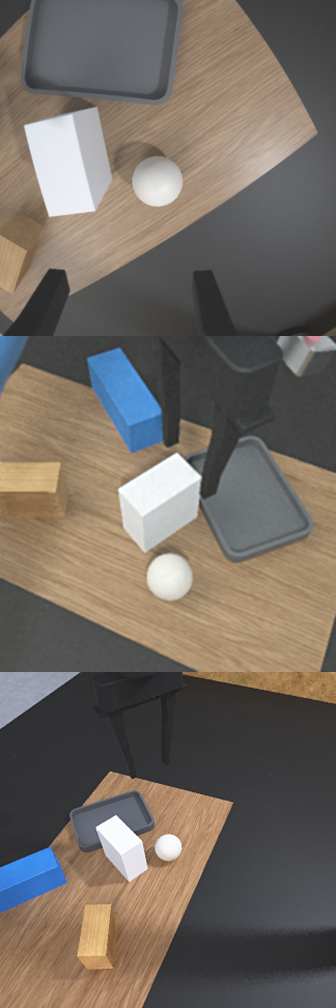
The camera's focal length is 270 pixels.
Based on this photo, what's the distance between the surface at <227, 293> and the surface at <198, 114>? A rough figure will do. about 0.26 metres
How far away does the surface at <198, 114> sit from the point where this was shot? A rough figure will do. about 0.30 metres
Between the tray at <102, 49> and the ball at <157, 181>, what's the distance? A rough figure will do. about 0.16 metres
